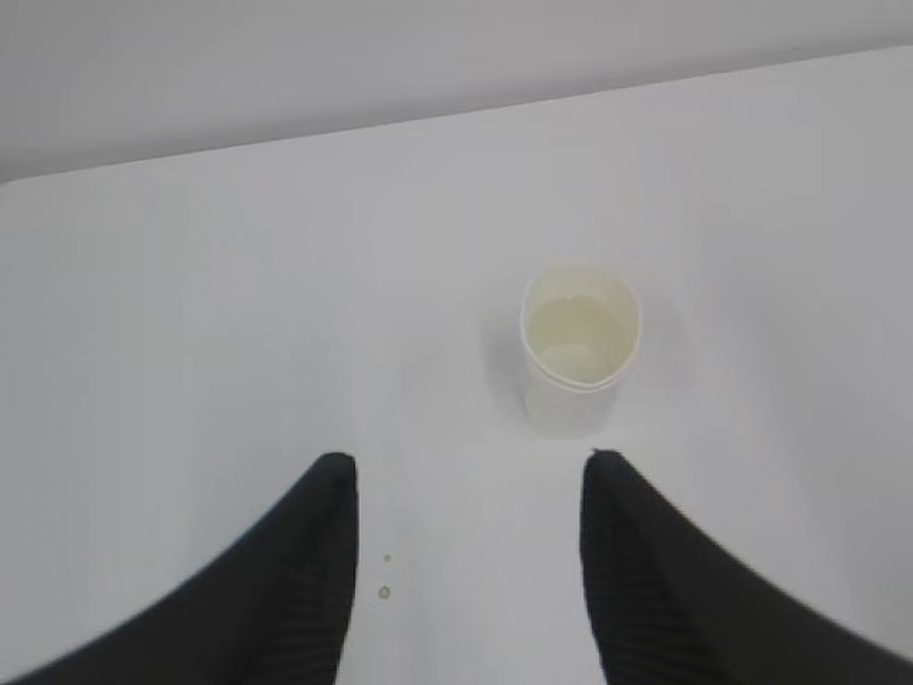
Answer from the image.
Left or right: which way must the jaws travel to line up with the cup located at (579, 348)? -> Right
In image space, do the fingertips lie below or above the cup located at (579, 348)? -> Below
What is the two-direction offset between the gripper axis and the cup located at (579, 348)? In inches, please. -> 2.8 in to the right / 3.9 in down
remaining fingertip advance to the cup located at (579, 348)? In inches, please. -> 11.6 in
